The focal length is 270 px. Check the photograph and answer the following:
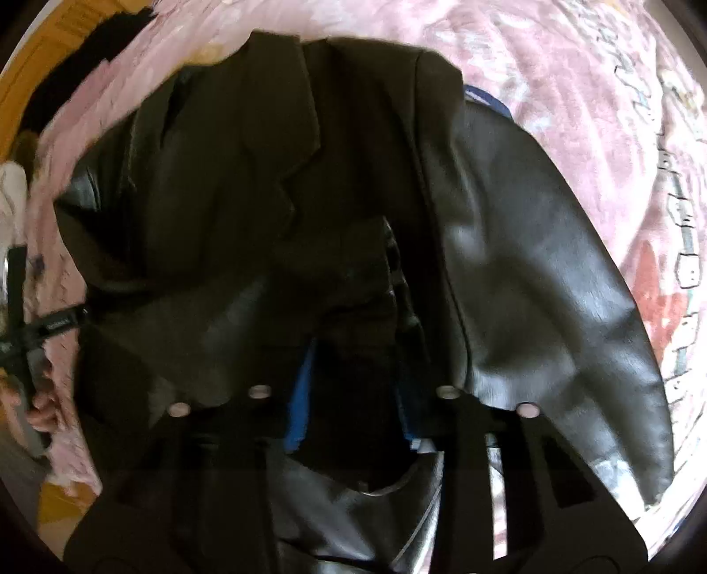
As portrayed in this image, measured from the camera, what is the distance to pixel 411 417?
7.4 cm

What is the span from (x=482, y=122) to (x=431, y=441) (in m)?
0.154

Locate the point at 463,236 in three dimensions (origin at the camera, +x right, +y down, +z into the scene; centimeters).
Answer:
(5.2, -2.1, 12.4)

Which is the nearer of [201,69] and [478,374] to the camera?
[478,374]

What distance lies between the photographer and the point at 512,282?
12.9 cm

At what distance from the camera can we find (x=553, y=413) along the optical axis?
125 mm

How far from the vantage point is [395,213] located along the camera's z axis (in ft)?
0.457

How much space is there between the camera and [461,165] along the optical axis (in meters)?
0.122

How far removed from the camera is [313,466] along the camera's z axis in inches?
4.06

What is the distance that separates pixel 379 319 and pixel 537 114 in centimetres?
23.1

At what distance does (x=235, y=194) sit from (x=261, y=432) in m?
0.192

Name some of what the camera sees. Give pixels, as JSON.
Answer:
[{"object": "pink printed bedcover", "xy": [575, 102]}]

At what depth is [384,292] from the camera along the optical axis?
0.114m

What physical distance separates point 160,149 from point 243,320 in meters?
0.247

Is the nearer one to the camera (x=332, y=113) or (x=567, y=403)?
(x=567, y=403)

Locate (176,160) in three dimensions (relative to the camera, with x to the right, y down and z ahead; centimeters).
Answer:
(-18.8, -12.6, 22.5)

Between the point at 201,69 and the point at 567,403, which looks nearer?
the point at 567,403

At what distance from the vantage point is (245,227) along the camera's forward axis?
0.195 m
